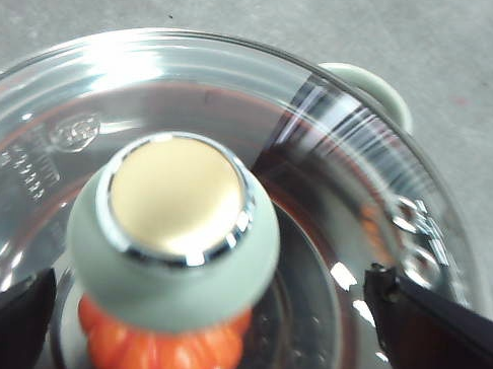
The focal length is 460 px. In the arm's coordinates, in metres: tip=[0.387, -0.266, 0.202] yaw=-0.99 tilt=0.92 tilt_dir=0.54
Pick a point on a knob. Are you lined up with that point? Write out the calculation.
Knob: at (173, 219)
Where the gripper would land if lowered straight down: (209, 298)
Gap right in the picture ≈ -0.011 m
Gap up in the picture ≈ 0.017 m
Picture right, in the arm's axes = (cos(yaw), sin(yaw)) = (cos(-0.99), sin(-0.99)) = (0.549, -0.836)
Picture up, in the arm's axes = (-sin(yaw), cos(yaw)) = (0.836, 0.549)
Move = gap right * picture right + gap up * picture up = -0.011 * (0.549, -0.836) + 0.017 * (0.836, 0.549) = (0.008, 0.019) m
Goal = tip + move = (0.387, -0.266) + (0.008, 0.019) = (0.395, -0.247) m
Distance to move = sqrt(0.008^2 + 0.019^2) = 0.021 m
Lined up (within 0.02 m)? 0.021 >= 0.02, so no
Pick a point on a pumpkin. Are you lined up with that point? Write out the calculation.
Pumpkin: at (160, 361)
Where the gripper would land if lowered straight down: (209, 298)
Gap right in the picture ≈ -0.018 m
Gap up in the picture ≈ -0.004 m
Picture right, in the arm's axes = (cos(yaw), sin(yaw)) = (cos(-0.99), sin(-0.99)) = (0.549, -0.836)
Picture up, in the arm's axes = (-sin(yaw), cos(yaw)) = (0.836, 0.549)
Move = gap right * picture right + gap up * picture up = -0.018 * (0.549, -0.836) + (-0.004) * (0.836, 0.549) = (-0.013, 0.013) m
Goal = tip + move = (0.387, -0.266) + (-0.013, 0.013) = (0.374, -0.253) m
Distance to move = sqrt((-0.013)^2 + 0.013^2) = 0.018 m
Lined up (within 0.02 m)? 0.018 < 0.02, so yes
